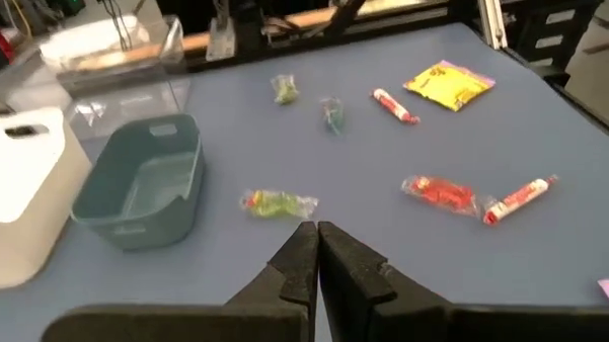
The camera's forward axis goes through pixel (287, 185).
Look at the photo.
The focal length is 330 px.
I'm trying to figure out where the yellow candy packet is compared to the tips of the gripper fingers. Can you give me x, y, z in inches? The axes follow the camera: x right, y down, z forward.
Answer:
(7.9, -6.0, 12.5)
